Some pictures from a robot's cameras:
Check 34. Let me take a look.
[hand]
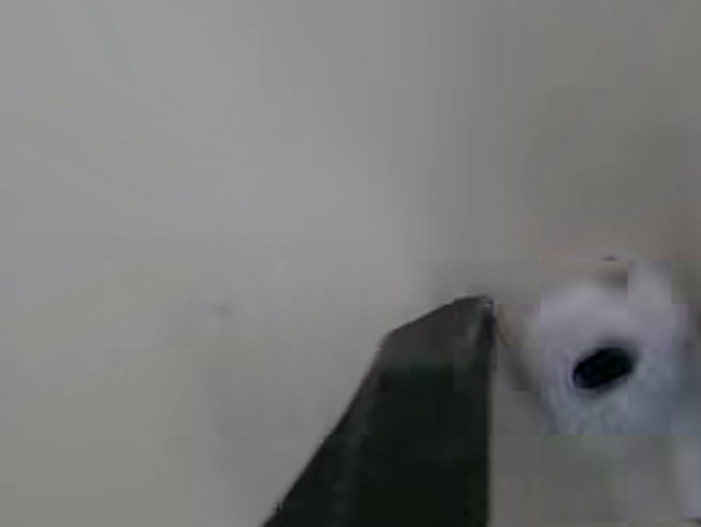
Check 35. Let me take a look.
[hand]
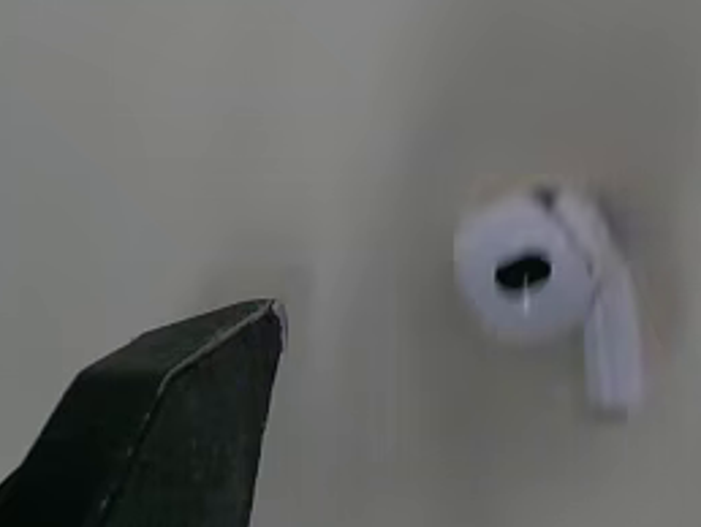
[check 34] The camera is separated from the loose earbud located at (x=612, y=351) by 9.8cm.
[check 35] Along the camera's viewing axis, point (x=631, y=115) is 11.2cm out.
